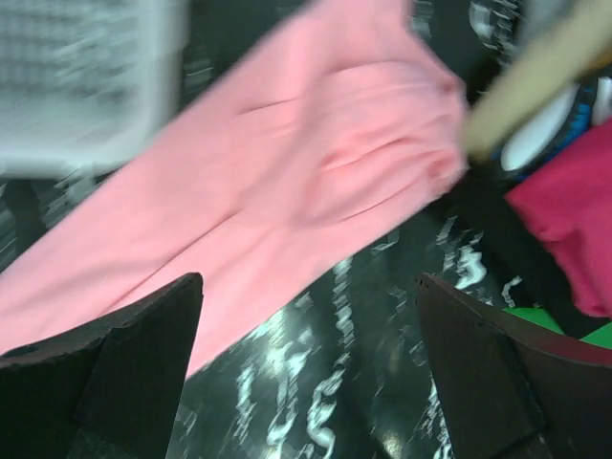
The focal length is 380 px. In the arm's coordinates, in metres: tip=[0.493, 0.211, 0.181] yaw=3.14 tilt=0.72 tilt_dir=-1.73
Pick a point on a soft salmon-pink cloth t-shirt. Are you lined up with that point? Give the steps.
Soft salmon-pink cloth t-shirt: at (323, 139)
Going straight down, the gripper lands at: (281, 224)
Gap right in the image ≈ 0.034 m
Gap up in the image ≈ 0.069 m
Image right, in the arm's axes = (cos(yaw), sin(yaw)) = (cos(3.14), sin(3.14)) = (-1.000, 0.002)
Image up, in the arm's axes = (-sin(yaw), cos(yaw)) = (-0.002, -1.000)
Move = gap right * image right + gap up * image up = 0.034 * (-1.000, 0.002) + 0.069 * (-0.002, -1.000) = (-0.034, -0.069) m
Goal = tip + move = (0.493, 0.211) + (-0.034, -0.069) = (0.459, 0.142) m
Length of the move = sqrt((-0.034)^2 + (-0.069)^2) = 0.077 m
Lined up (within 0.02 m)? 0.077 >= 0.02, so no
